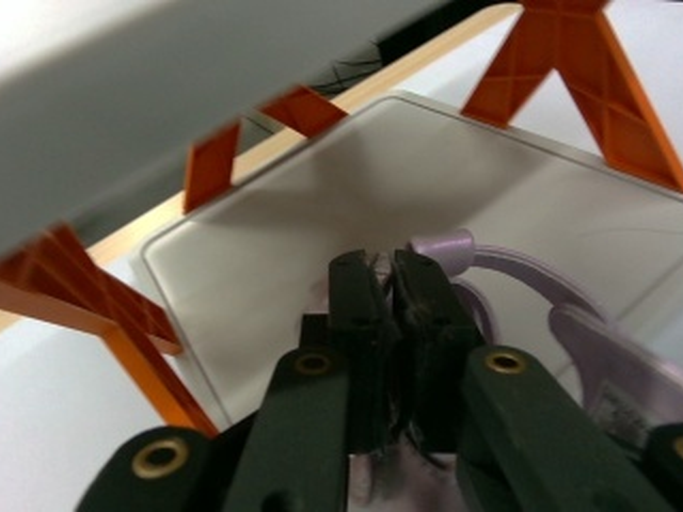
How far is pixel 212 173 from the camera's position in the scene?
12.84 inches

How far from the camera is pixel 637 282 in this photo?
0.639 ft

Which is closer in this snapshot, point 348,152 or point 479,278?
point 479,278

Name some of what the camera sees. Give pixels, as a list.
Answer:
- held sandal (622, 370)

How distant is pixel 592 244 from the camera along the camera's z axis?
0.22 meters

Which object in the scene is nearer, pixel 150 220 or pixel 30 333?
pixel 30 333

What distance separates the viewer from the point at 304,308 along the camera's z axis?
238 mm

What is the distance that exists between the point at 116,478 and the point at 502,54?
0.28 meters

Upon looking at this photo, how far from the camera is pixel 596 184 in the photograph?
241 millimetres

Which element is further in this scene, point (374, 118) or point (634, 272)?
point (374, 118)

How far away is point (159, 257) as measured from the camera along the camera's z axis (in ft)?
1.00

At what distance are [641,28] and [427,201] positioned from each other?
24.9 cm

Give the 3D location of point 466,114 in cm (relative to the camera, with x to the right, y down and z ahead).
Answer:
(8.5, -9.7, 31.6)

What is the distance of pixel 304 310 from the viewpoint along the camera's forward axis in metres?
0.24

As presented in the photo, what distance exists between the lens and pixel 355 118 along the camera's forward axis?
36.3 centimetres

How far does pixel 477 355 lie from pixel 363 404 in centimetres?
2.1

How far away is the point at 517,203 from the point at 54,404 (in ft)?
0.89

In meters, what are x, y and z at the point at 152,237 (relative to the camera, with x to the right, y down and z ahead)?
(-0.130, -0.013, 0.320)
